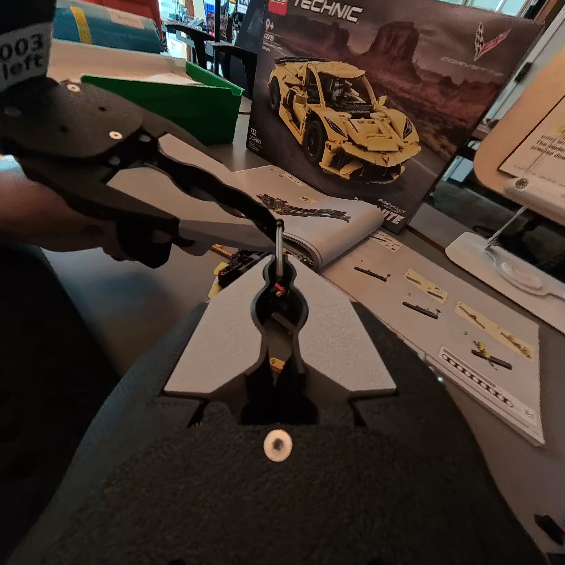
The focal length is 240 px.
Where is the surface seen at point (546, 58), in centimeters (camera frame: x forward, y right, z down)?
(227.0, 253.0, -214.9)

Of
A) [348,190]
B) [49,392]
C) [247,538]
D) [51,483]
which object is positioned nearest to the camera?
[247,538]

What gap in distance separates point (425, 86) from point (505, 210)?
3.606 meters

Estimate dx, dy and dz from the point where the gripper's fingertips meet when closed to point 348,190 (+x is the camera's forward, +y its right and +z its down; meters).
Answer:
(0.285, 0.122, -0.154)

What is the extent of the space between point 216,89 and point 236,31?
140.83 inches

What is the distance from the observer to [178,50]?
10.464 ft

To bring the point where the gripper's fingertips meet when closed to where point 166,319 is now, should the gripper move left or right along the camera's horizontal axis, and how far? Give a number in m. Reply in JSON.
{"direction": "left", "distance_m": 0.104}

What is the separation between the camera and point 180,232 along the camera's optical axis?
0.141 m

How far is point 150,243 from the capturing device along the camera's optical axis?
0.158 m

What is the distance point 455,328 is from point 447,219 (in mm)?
344

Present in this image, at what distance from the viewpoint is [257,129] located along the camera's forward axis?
49.7 cm

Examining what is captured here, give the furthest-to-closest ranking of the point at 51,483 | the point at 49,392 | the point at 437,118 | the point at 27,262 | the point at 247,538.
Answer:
the point at 437,118
the point at 27,262
the point at 49,392
the point at 51,483
the point at 247,538

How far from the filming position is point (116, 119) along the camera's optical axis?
14.4 cm

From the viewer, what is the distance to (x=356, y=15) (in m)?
0.326

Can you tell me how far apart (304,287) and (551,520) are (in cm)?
25.2

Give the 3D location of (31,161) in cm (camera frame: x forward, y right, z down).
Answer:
(11.5, -12.2, -5.8)

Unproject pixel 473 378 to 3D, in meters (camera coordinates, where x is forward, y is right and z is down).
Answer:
(0.243, 0.196, 0.099)

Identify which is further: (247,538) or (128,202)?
(128,202)

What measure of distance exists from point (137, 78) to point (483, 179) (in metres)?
0.663

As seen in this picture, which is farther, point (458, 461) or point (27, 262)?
point (27, 262)

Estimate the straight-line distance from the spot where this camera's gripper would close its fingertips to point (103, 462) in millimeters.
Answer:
121

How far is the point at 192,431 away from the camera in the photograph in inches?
2.04

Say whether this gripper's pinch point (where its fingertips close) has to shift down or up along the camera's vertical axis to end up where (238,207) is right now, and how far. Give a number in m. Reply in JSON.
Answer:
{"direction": "up", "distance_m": 0.039}

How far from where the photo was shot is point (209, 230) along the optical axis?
0.144 meters

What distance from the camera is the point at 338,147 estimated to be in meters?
0.415

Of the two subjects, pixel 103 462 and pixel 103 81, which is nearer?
pixel 103 462

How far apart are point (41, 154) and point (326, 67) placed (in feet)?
1.382
